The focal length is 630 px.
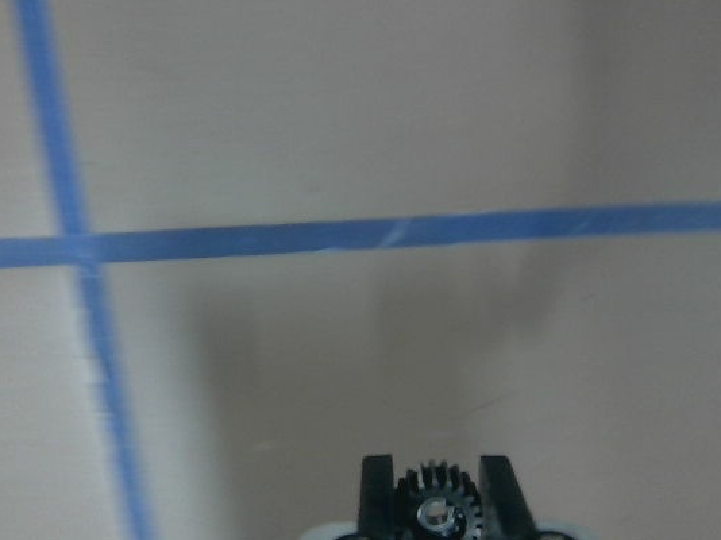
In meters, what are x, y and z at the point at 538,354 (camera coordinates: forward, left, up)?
(0.212, -0.061, -0.029)

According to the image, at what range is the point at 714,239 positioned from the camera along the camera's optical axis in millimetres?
201

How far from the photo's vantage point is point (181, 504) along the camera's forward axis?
0.756 ft

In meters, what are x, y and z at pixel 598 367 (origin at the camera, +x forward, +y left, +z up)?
(0.212, -0.082, -0.034)

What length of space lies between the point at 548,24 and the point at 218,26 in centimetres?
10.1

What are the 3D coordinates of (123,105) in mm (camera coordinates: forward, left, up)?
(200, 74, 52)

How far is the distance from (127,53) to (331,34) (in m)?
0.063

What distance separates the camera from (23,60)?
19.8 cm

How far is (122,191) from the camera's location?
0.206 m

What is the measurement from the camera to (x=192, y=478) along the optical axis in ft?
0.748

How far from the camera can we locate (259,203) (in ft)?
0.672

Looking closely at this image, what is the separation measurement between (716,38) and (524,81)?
0.060 meters

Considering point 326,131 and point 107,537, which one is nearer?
point 326,131

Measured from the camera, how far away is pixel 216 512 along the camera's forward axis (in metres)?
0.231

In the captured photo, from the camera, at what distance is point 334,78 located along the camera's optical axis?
19.6 centimetres

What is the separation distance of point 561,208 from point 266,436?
0.420 feet

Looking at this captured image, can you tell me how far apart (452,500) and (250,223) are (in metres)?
0.108

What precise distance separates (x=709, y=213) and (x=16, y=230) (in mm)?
227

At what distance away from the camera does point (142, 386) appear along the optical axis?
221mm

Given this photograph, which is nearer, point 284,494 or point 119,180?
point 119,180
